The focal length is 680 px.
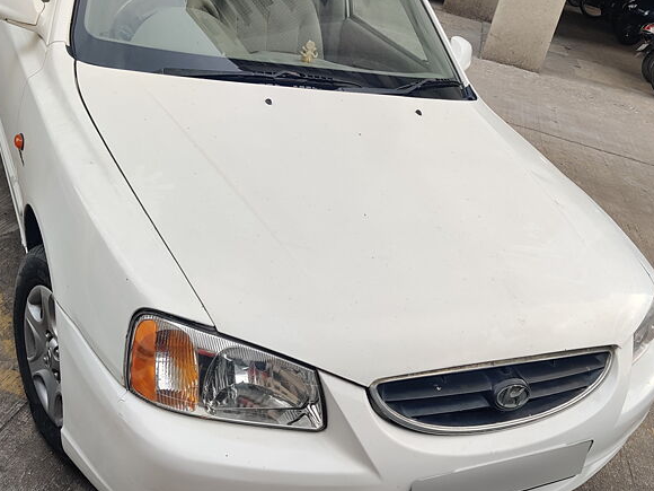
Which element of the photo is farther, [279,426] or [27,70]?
[27,70]

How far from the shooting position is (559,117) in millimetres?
6988

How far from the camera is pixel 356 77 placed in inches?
100

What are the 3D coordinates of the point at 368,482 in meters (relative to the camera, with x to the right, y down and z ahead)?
(0.09, 0.50, 1.46)

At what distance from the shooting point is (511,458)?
161 centimetres

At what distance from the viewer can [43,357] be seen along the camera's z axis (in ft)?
6.64

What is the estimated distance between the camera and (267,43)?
2.50m

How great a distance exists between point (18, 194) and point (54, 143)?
60 cm

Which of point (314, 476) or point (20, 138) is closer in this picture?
point (314, 476)

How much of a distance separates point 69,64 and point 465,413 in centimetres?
155

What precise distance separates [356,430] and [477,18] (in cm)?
1088

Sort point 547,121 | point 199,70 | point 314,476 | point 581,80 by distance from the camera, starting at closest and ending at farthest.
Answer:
1. point 314,476
2. point 199,70
3. point 547,121
4. point 581,80

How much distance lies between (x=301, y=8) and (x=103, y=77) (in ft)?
3.18

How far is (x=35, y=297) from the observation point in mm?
2001

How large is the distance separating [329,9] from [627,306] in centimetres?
170

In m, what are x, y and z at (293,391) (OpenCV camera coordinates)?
(-0.07, 0.32, 1.48)

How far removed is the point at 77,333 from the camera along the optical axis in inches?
63.1

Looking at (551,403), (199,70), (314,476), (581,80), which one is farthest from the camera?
(581,80)

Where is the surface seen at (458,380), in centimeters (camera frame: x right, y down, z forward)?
(31, 32, 161)

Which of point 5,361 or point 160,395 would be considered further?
point 5,361

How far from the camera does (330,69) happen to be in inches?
99.5

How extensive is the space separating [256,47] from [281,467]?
157 centimetres

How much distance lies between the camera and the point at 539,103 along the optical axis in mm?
7309
